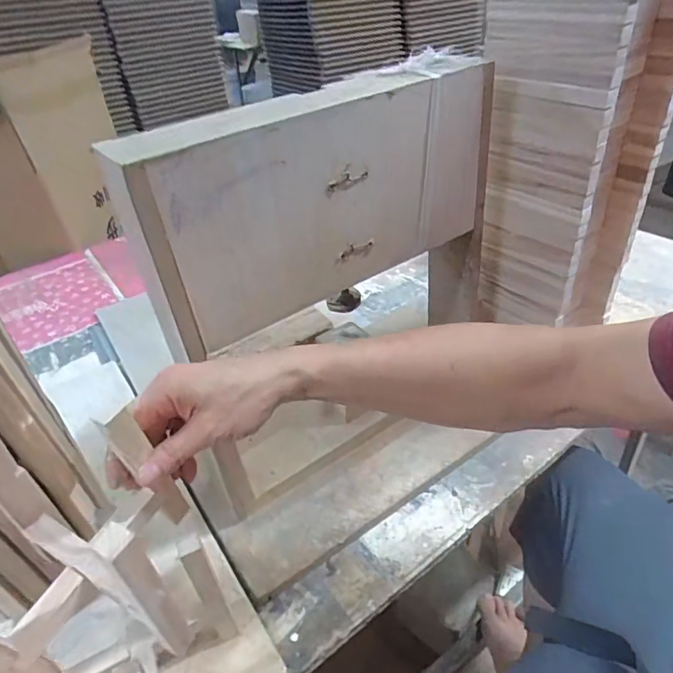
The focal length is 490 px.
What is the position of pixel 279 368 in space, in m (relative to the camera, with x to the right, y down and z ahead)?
(-0.044, 0.025, 0.385)

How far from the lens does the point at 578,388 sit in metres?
0.37

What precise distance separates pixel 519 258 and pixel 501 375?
0.989 ft

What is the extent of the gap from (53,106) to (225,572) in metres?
1.08

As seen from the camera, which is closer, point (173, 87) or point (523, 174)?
point (523, 174)

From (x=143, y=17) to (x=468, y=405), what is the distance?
1.90 metres

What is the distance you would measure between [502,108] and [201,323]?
0.41 metres

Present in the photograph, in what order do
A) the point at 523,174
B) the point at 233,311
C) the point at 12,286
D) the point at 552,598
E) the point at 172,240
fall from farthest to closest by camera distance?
the point at 12,286 → the point at 552,598 → the point at 523,174 → the point at 233,311 → the point at 172,240

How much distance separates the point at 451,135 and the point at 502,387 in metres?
0.27

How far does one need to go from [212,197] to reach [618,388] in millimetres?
335

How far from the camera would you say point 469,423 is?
41.4cm

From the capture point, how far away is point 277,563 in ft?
1.78

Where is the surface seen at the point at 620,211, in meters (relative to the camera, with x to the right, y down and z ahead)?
(0.364, -0.160, 0.634)

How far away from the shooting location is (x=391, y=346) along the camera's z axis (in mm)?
401

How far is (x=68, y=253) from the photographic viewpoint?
3.772ft

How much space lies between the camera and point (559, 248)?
23.08 inches

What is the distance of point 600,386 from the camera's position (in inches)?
14.39

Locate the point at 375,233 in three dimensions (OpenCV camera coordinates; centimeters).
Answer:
(3.9, -10.4, 50.1)

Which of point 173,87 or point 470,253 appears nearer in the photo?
point 470,253

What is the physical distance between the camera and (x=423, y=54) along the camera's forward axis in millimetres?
491

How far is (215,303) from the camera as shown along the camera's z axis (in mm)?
428

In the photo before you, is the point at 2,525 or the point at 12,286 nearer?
the point at 2,525

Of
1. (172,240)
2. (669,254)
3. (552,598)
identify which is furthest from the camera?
(669,254)
